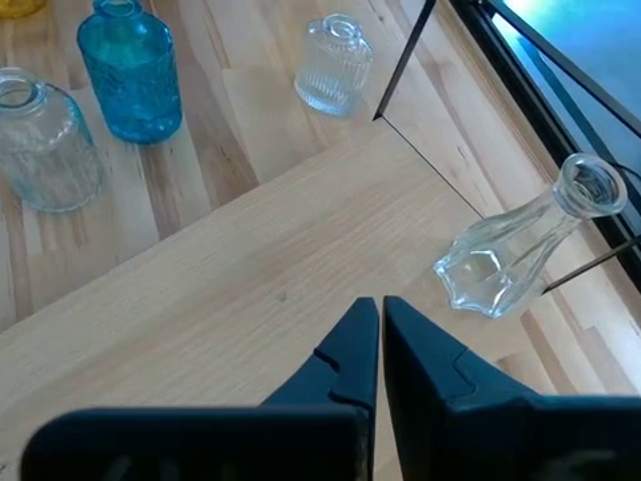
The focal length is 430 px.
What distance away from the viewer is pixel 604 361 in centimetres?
36.3

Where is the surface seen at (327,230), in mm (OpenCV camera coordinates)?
(6, -7, 317)

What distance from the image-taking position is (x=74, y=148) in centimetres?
29.4

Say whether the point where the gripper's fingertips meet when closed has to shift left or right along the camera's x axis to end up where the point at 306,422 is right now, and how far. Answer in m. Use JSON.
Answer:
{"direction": "left", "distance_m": 0.016}

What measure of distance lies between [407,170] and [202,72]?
223mm

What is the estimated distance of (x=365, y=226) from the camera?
0.324 meters

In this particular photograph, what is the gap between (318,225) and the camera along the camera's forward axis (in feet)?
1.040

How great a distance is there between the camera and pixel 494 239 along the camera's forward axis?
26.8 centimetres

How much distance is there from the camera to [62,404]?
0.781ft

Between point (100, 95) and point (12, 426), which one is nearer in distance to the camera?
point (12, 426)

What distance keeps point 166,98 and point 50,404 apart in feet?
0.754

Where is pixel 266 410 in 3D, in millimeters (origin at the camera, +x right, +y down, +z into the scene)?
(-4, 14, 36)

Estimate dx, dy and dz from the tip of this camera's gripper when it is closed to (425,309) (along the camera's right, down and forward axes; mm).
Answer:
(59, 30, 194)

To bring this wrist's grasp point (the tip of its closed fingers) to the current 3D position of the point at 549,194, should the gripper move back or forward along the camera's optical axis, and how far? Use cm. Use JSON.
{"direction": "forward", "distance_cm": 11.5}

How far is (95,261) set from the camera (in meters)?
0.321

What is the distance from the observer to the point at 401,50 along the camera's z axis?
494mm

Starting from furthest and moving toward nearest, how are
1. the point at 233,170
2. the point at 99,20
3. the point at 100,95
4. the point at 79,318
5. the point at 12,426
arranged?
the point at 233,170 > the point at 100,95 > the point at 99,20 > the point at 79,318 > the point at 12,426

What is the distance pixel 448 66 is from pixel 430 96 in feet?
0.200

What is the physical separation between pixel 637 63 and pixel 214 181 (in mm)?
2624

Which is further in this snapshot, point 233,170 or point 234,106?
point 234,106

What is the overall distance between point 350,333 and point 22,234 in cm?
32.6

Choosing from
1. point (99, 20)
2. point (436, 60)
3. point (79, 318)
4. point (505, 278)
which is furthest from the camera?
point (436, 60)

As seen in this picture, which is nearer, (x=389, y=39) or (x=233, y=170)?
(x=233, y=170)

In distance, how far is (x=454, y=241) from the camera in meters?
0.330

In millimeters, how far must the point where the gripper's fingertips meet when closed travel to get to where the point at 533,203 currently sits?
171

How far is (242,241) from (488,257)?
165 millimetres

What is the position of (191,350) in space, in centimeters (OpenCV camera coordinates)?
(-7.7, 6.6, 26.3)
